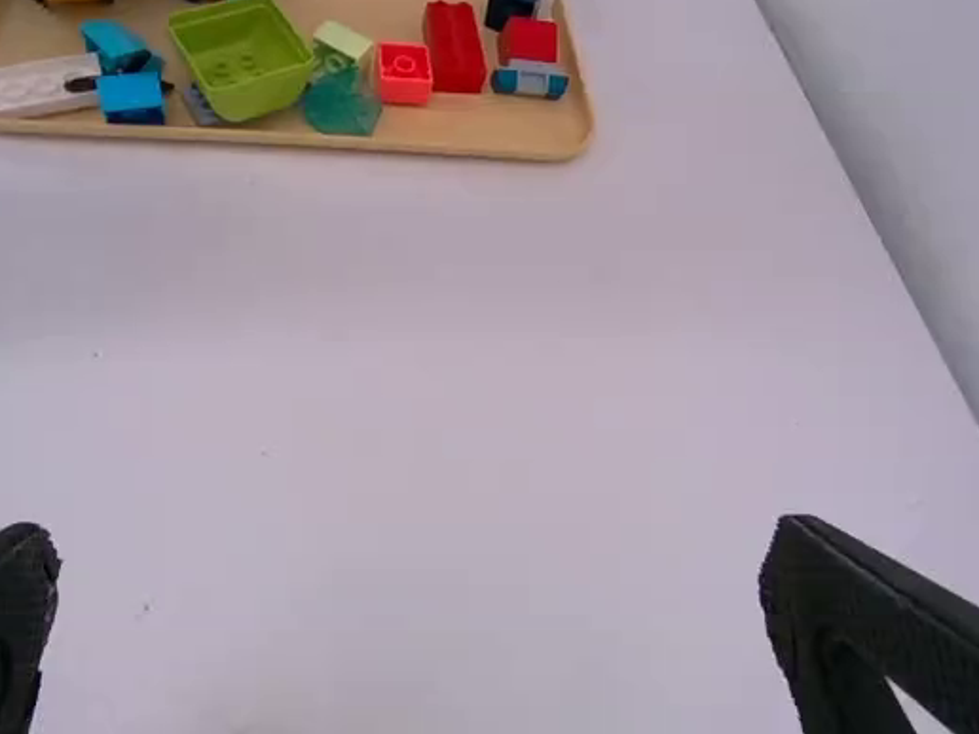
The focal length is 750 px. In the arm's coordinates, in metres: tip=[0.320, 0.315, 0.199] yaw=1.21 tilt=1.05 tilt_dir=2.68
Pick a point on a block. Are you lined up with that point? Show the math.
Block: at (452, 29)
Spot straight below the gripper: (313, 711)
Offset right in the image ≈ 0.061 m
Offset up in the image ≈ 0.383 m
Image right, in the arm's axes = (cos(yaw), sin(yaw)) = (cos(1.21), sin(1.21)) = (0.353, 0.936)
Image up, in the arm's axes = (-sin(yaw), cos(yaw)) = (-0.936, 0.353)
Move = offset right * image right + offset up * image up = 0.061 * (0.353, 0.936) + 0.383 * (-0.936, 0.353) = (-0.337, 0.192) m
Goal = tip + move = (0.320, 0.315) + (-0.337, 0.192) = (-0.017, 0.507) m
Length of the move = sqrt((-0.337)^2 + 0.192^2) = 0.388 m
Lined up (within 0.02 m)? 0.388 >= 0.02, so no
